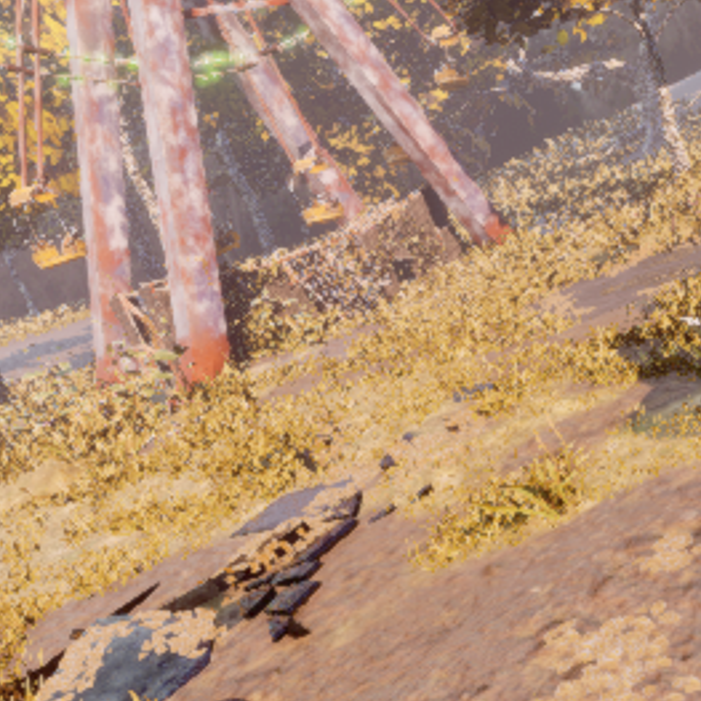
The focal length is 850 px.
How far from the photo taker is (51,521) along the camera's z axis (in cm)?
2043

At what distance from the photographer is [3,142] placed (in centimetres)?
4001

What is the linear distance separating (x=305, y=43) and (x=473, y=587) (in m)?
57.1

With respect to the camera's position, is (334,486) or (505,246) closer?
(334,486)

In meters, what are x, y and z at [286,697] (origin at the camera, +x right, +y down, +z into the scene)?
(-0.56, 3.38, 8.47)

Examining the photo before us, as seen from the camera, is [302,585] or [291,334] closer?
[302,585]

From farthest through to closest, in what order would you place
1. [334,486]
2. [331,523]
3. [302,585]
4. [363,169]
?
[363,169], [334,486], [331,523], [302,585]

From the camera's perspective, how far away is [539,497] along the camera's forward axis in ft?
31.6

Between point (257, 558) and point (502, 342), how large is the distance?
9.88 metres

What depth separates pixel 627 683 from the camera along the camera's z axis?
565 cm

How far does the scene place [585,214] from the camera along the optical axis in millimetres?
38159

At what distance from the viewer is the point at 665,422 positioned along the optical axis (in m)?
10.4

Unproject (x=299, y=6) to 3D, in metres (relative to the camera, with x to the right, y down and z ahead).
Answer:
(-1.57, -13.24, 35.12)

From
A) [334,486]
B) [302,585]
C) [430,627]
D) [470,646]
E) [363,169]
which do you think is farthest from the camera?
[363,169]

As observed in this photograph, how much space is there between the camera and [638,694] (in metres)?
5.52

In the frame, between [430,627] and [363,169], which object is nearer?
[430,627]

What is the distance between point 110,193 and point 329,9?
1118cm

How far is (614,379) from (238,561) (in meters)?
6.14

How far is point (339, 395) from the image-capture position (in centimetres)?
1834

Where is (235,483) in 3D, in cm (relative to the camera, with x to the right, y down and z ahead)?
(-190, 244, 1611)

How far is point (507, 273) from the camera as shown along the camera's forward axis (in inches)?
1231

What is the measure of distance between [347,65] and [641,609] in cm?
3219

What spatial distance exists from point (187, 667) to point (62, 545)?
9.19m
